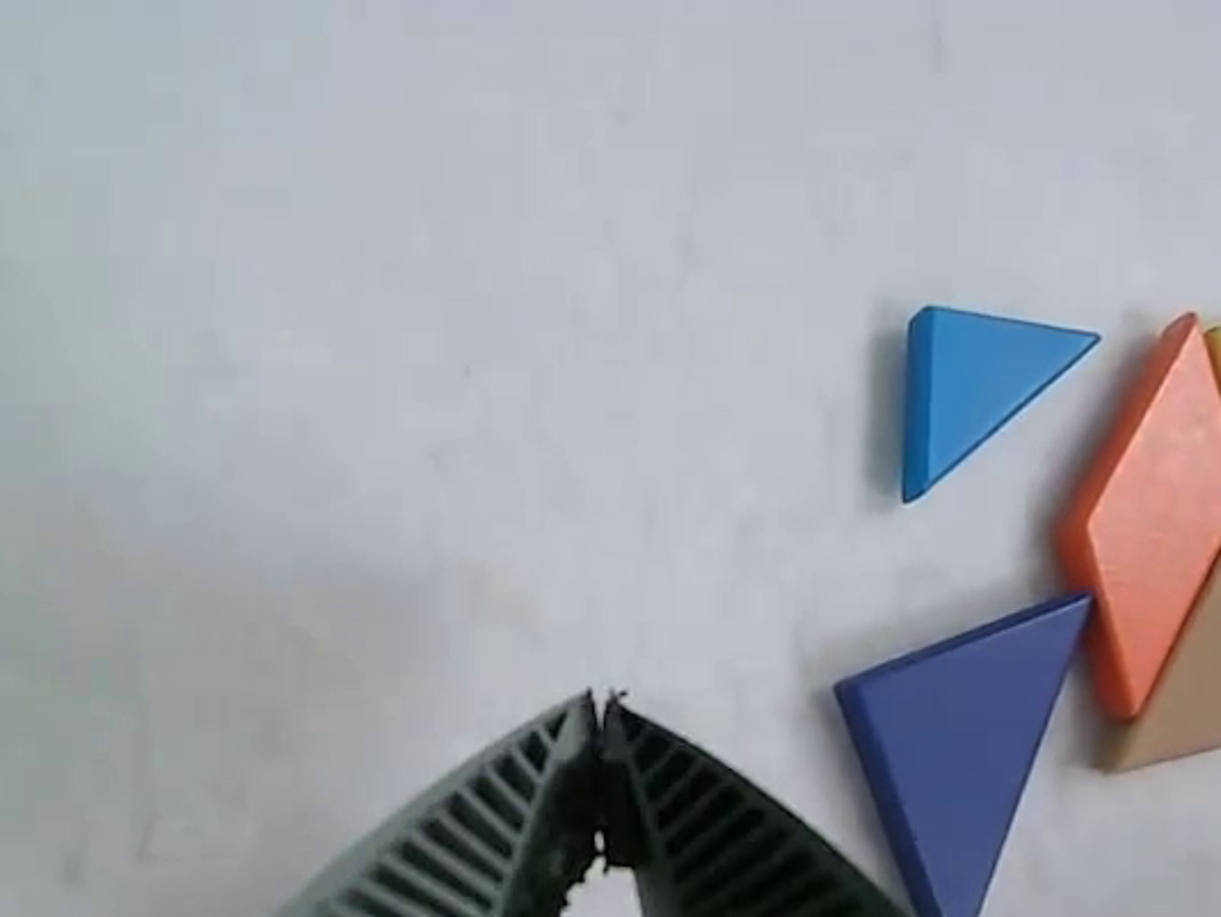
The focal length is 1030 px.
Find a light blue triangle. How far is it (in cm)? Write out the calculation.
Position in the image: (977, 389)
Edge pixels: (913, 315), (1007, 424)
Size in pixels = √((1007 − 913)² + (424 − 315)²) = 144 px
Physical size ≈ 2.4 cm
Distance from the camera = focal length × physical size ÷ size in pixels = 1030 × 2.4 ÷ 144 = 17.2 cm
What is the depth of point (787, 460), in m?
0.175
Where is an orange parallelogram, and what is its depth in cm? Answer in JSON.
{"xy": [1162, 515], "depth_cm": 17.7}
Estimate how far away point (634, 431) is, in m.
0.170
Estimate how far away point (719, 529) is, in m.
0.171
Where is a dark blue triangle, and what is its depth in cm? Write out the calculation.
Position in the image: (968, 742)
Edge pixels: (843, 713), (1027, 780)
Size in pixels = √((1027 − 843)² + (780 − 713)²) = 196 px
Physical size ≈ 3.1 cm
Distance from the camera = focal length × physical size ÷ size in pixels = 1030 × 3.1 ÷ 196 = 16.3 cm
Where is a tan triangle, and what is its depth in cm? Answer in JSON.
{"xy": [1206, 689], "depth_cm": 17.4}
